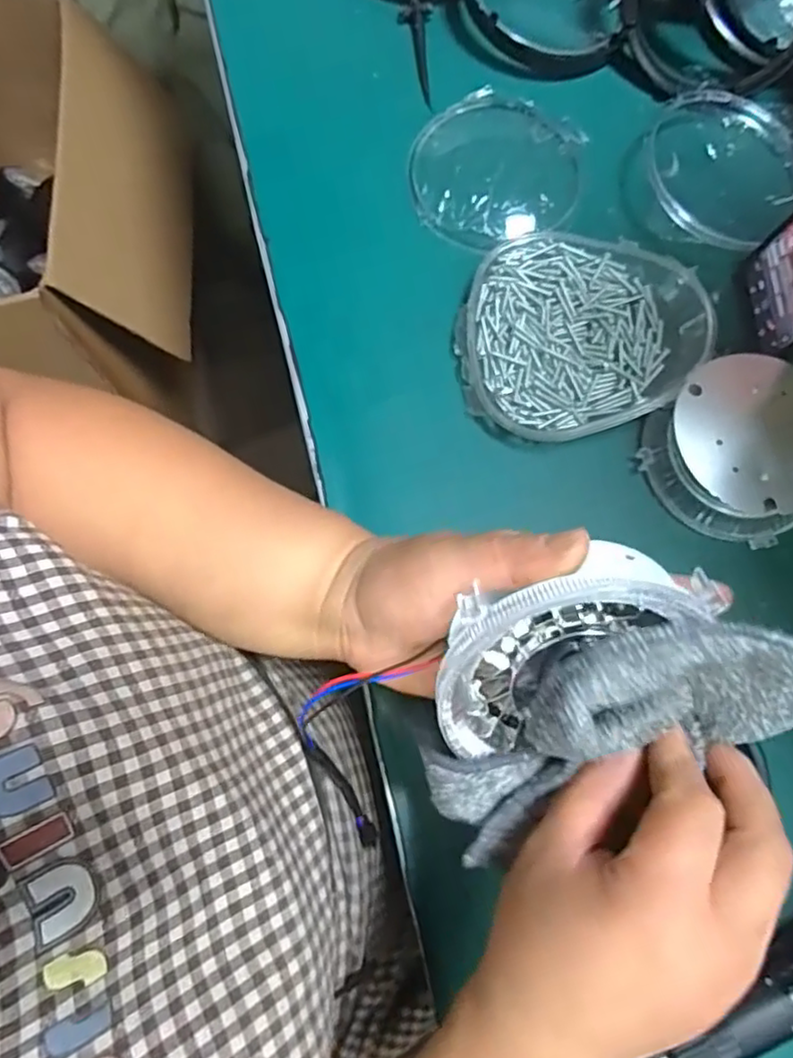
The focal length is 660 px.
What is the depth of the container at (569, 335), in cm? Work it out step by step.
Edges: (455, 335), (717, 335)
True size ≈ 16.5 cm
Size in the image = 717 - 455 = 262 px
Distance from the camera = focal length * true size / size in the image = 660 * 16.5 / 262 = 41.6 cm
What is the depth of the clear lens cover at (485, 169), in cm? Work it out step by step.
Edges: (408, 169), (580, 169)
True size ≈ 12.1 cm
Size in the image = 580 - 408 = 172 px
Distance from the camera = focal length * true size / size in the image = 660 * 12.1 / 172 = 46.4 cm
